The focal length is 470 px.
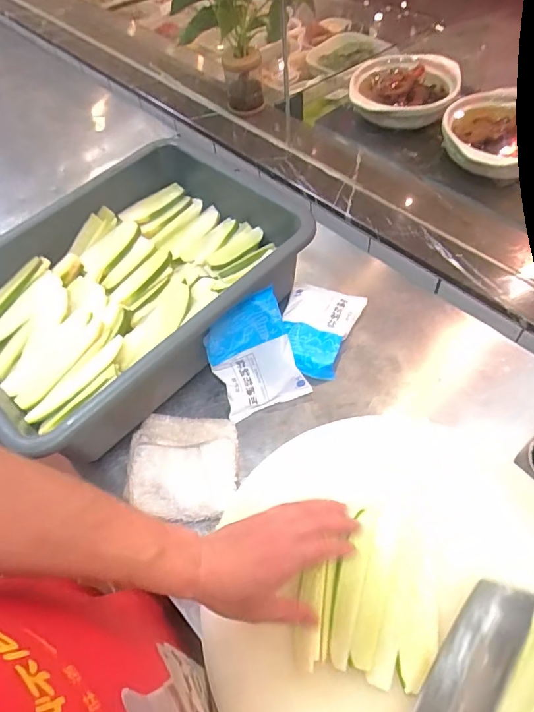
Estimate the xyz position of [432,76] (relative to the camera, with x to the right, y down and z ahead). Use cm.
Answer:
(39.3, -66.4, 111.7)

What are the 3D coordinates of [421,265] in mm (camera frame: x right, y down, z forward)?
(275, -161, 834)

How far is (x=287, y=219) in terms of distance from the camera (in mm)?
769

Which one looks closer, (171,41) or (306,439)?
(306,439)

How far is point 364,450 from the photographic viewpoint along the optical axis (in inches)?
23.38

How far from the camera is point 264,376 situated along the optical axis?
686 mm

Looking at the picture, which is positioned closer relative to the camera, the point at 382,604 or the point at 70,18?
the point at 382,604

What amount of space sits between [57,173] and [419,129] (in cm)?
85.3

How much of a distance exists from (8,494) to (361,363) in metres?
0.516

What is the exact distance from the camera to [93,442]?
0.611 metres

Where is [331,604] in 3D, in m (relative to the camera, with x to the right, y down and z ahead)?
(0.068, 0.261, 0.493)

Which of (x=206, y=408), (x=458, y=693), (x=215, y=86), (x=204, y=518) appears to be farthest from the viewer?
(x=215, y=86)

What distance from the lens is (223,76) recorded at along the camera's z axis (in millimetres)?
1106

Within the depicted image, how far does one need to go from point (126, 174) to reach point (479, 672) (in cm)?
85.6

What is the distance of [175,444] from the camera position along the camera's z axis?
0.651 m

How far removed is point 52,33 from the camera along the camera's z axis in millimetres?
1520

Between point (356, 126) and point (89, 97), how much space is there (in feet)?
2.543

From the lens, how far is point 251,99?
1126mm

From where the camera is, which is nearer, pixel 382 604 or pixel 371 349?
pixel 382 604

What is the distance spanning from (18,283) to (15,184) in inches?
20.97

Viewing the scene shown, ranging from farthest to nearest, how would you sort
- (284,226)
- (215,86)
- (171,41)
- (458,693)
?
(171,41) > (215,86) > (284,226) > (458,693)

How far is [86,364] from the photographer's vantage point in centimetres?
64.2

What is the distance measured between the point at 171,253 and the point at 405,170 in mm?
580
